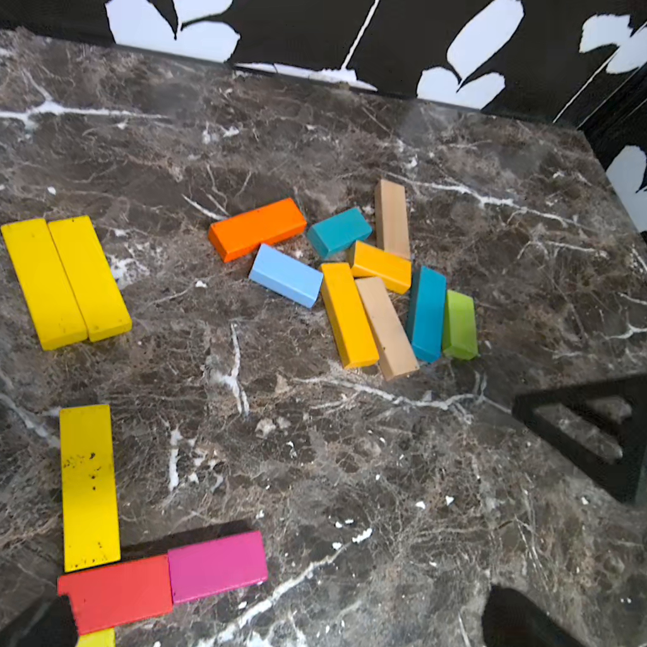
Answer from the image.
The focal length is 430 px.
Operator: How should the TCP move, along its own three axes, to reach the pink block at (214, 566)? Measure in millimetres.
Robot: 36 mm to the left, 131 mm down, 118 mm forward.
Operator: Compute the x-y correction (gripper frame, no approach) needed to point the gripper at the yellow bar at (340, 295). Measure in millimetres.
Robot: 60 mm to the right, 28 mm down.
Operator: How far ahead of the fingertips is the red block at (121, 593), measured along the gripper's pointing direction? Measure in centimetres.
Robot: Around 9.8 cm.
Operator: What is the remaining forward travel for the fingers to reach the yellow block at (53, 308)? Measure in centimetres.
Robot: Around 21.3 cm.
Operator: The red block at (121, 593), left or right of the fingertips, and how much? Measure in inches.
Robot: 3.4 in to the left.
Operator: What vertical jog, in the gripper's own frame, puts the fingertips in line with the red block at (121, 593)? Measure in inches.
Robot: 5.0 in down.
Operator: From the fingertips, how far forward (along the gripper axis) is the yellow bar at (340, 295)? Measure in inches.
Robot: Around 11.7 in.
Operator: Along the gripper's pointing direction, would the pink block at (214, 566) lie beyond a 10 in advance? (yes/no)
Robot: No.
